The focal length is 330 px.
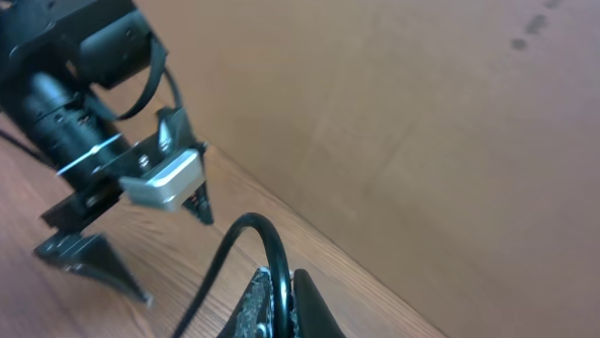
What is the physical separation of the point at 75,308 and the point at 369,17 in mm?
659

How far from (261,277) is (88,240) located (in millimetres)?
201

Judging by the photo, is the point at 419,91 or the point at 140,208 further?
the point at 140,208

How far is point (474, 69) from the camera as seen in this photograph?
420mm

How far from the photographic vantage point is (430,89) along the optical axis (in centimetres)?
46.7

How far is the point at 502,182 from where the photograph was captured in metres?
0.469

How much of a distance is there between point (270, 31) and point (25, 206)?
1.931 ft

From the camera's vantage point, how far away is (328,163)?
657 millimetres

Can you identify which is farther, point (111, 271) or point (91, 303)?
point (91, 303)

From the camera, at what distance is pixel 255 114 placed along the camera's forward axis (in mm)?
716

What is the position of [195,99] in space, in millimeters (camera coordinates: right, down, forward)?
(-266, -176, 824)

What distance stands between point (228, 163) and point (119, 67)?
60.7cm

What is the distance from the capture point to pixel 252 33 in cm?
61.4

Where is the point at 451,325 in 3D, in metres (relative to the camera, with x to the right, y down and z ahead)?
(0.299, 0.309, 0.657)

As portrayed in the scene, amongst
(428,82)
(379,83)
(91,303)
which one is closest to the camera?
(428,82)

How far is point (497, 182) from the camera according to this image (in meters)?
0.473

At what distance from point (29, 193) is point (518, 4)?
872 mm

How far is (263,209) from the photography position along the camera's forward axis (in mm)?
771

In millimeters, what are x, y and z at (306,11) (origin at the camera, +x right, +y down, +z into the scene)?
(9, -254, 525)

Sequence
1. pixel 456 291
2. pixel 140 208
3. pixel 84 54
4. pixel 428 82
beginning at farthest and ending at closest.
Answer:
pixel 140 208 → pixel 456 291 → pixel 428 82 → pixel 84 54

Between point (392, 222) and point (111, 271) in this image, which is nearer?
point (111, 271)

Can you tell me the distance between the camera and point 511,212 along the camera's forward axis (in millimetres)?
481

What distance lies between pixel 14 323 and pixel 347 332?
0.558 m
